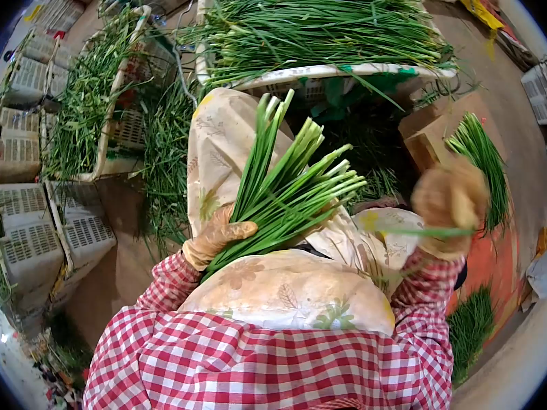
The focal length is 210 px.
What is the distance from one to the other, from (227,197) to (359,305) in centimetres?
27.6

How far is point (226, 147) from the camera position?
0.326 meters

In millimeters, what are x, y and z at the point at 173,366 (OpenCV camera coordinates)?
(-78, 126, 113)

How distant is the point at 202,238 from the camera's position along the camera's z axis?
0.302 m

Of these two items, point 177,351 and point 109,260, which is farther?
point 109,260

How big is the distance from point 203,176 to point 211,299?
0.686 feet

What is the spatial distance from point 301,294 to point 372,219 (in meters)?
0.473

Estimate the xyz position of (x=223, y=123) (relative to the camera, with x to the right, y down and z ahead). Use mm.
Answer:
(-83, -134, 322)

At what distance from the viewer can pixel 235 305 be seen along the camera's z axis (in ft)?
0.629

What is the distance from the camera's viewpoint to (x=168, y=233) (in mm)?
825

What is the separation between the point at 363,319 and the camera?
19.4 centimetres

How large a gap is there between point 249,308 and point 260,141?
20.1cm

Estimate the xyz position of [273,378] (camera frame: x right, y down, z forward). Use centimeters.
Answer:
(0.0, 11.9, 10.7)

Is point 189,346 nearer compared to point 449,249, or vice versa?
point 189,346

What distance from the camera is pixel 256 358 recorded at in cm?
11.6

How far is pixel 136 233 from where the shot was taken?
0.854m

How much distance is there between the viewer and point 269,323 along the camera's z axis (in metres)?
0.175

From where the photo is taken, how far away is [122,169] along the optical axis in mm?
591

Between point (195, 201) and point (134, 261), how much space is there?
2.735 feet

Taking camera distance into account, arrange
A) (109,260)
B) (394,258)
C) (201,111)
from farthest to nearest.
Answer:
(109,260) → (394,258) → (201,111)

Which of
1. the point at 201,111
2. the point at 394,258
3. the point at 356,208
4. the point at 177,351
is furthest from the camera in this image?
the point at 356,208

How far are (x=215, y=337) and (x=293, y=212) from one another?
200mm

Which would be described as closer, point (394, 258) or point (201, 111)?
point (201, 111)
